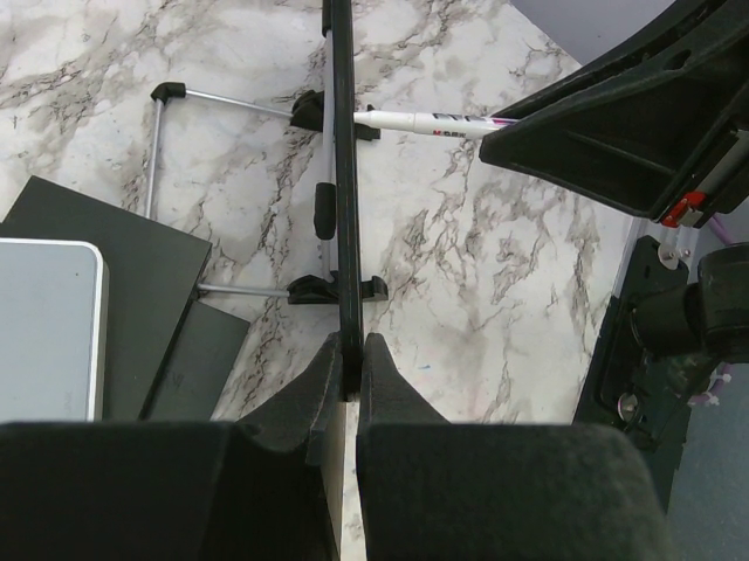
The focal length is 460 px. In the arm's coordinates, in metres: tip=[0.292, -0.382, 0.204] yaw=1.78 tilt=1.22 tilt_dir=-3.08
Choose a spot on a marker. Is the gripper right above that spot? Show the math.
Marker: at (469, 127)
Spot straight below the gripper: (271, 393)
Gap right in the image ≈ 0.056 m
Gap up in the image ≈ 0.105 m
Image right, in the arm's axes = (cos(yaw), sin(yaw)) = (cos(1.78), sin(1.78)) = (-0.208, 0.978)
Image up, in the arm's axes = (-sin(yaw), cos(yaw)) = (-0.978, -0.208)
Move = gap right · image right + gap up · image up = 0.056 · (-0.208, 0.978) + 0.105 · (-0.978, -0.208) = (-0.114, 0.033) m
New position = tip + move = (0.292, -0.382) + (-0.114, 0.033) = (0.178, -0.349) m
Length of the move = √((-0.114)² + 0.033²) = 0.119 m
Lined up (within 0.02 m)? 0.119 ≥ 0.02, so no
